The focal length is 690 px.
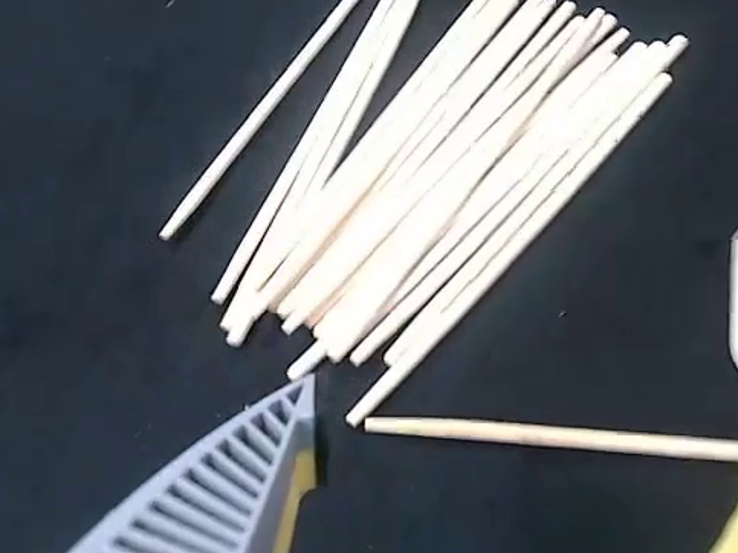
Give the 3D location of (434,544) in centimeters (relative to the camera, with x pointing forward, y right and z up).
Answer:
(21.5, 2.0, -8.3)

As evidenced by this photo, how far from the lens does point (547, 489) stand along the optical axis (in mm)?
220

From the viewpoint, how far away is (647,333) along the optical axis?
240 mm

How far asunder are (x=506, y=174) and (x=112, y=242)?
15.5cm

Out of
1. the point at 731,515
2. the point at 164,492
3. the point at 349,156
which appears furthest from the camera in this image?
the point at 349,156

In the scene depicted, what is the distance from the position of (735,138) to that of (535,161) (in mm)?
77

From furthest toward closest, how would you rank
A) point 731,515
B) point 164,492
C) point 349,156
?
1. point 349,156
2. point 731,515
3. point 164,492

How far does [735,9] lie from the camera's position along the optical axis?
0.301 metres

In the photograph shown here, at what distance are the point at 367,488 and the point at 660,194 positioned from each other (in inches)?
6.01

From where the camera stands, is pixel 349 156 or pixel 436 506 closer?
pixel 436 506

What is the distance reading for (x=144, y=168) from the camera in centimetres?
28.5

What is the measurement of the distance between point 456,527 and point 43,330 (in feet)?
0.535

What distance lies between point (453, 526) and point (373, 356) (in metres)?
0.061

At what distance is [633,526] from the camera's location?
0.703ft

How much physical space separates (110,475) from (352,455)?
0.081 metres

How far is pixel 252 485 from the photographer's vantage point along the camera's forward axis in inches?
3.99

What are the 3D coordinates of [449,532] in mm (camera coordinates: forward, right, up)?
(217, 25, -80)

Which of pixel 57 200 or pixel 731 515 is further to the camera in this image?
pixel 57 200

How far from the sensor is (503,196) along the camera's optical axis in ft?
0.866

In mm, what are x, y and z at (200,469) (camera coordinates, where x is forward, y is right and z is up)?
(103, -25, -29)

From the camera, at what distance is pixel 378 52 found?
0.986 ft

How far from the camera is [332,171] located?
0.901 ft

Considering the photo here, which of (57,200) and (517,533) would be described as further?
(57,200)
